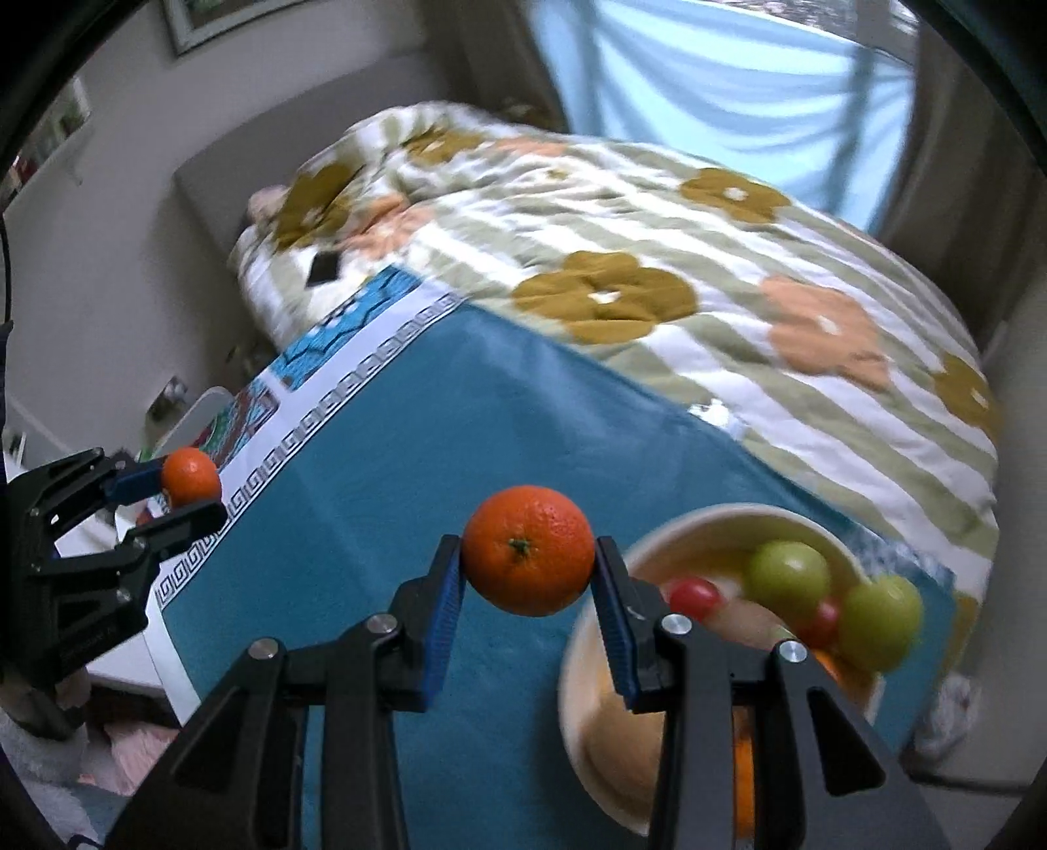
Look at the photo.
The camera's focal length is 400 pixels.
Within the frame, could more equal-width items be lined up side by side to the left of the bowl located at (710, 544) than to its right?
yes
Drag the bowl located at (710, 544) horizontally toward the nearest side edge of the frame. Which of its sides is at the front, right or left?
right
